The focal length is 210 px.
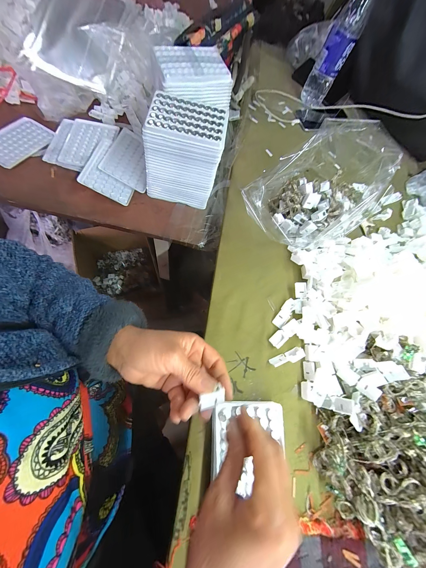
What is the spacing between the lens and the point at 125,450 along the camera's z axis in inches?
14.04

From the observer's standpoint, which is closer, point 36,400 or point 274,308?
point 36,400

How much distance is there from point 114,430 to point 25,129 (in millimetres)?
635

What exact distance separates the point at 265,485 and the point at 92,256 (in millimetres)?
1099

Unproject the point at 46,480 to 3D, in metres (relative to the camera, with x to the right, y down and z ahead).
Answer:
(-0.154, 0.181, 0.192)

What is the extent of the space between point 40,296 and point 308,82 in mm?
789

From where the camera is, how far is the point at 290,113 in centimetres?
55.4

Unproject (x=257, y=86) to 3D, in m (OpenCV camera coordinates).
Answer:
(0.123, -0.550, 0.580)

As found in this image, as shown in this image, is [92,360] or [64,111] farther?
[64,111]

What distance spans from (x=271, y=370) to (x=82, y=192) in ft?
1.60

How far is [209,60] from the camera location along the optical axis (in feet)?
1.23

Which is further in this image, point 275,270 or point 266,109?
point 266,109

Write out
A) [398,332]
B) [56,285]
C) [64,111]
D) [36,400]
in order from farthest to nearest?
1. [64,111]
2. [398,332]
3. [56,285]
4. [36,400]

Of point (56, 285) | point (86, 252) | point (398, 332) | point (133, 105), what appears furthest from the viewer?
point (86, 252)

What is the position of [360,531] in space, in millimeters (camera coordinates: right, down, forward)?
(190, 319, 269)

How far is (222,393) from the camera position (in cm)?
22.2

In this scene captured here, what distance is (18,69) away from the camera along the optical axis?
470mm

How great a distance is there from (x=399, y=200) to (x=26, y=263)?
0.75 meters

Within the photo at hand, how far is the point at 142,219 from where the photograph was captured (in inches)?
16.92

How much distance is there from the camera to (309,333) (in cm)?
34.1

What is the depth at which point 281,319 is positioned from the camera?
35.4 centimetres

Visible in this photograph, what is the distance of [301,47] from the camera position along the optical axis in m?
0.61

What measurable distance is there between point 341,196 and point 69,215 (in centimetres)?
54.6
